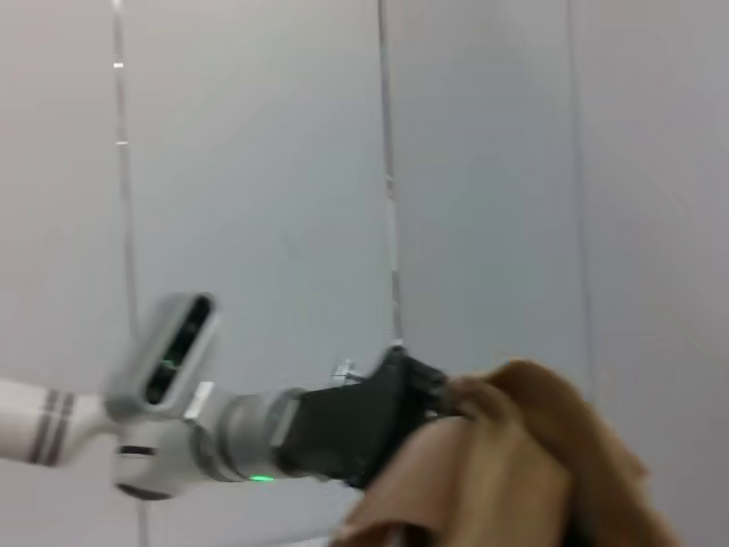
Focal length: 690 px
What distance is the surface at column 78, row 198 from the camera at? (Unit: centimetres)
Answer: roughly 88.5 centimetres
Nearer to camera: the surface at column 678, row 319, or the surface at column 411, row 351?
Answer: the surface at column 678, row 319
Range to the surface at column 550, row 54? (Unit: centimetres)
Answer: roughly 77.9 centimetres
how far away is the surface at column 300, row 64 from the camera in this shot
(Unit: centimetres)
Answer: roughly 102.5 centimetres
